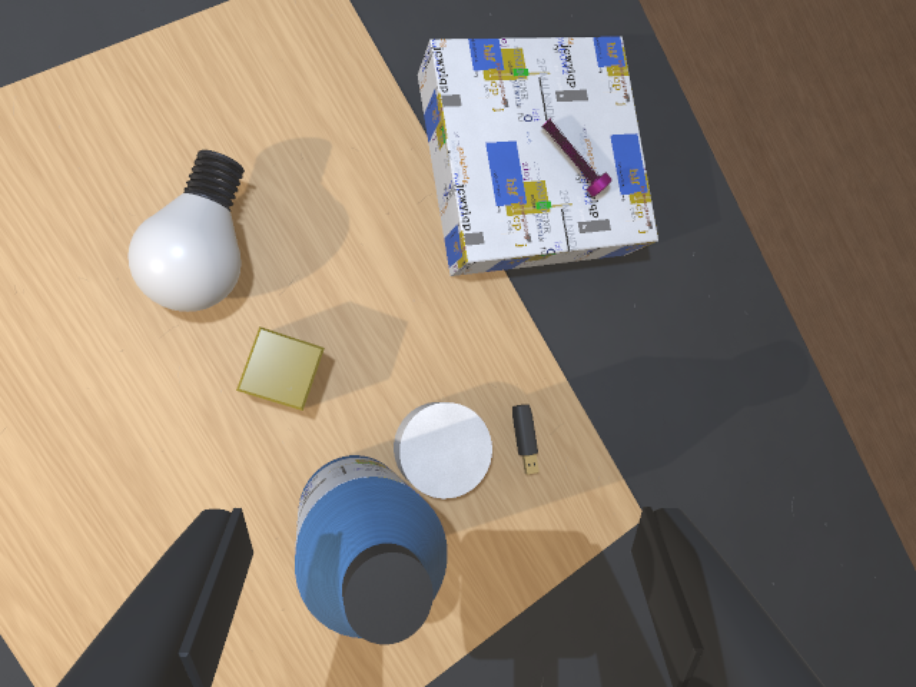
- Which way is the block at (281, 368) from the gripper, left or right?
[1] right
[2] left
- 2
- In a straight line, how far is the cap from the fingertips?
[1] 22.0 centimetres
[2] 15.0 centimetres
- 1
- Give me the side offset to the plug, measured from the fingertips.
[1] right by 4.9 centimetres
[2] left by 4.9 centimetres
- 1
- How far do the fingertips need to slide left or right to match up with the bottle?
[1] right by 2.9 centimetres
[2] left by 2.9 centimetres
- 2
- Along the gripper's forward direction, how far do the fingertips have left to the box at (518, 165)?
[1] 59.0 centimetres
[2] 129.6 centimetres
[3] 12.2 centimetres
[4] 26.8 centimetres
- 4
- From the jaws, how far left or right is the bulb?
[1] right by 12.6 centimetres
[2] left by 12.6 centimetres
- 2
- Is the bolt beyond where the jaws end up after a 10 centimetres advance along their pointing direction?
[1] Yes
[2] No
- 1
